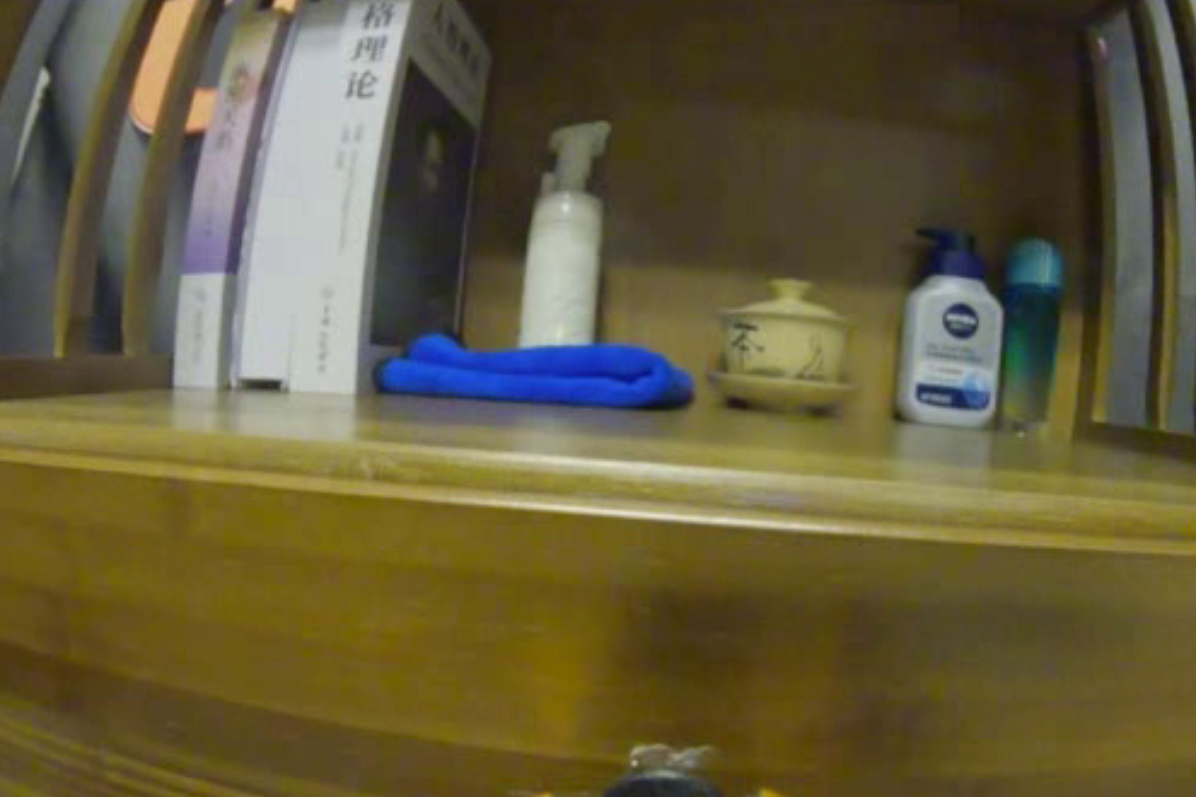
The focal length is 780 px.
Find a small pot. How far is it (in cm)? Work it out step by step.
Location: (784, 334)
Edges: (720, 322), (850, 335)
Size in pixels = √((850 − 720)² + (335 − 322)²) = 131 px
Real size ≈ 7.0 cm
Distance = focal length × real size ÷ size in pixels = 780 × 7.0 ÷ 131 = 41.7 cm
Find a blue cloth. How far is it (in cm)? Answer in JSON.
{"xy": [602, 375], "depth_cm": 34.8}
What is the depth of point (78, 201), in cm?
23.2
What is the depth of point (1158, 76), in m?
0.33
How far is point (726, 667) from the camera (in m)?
0.14
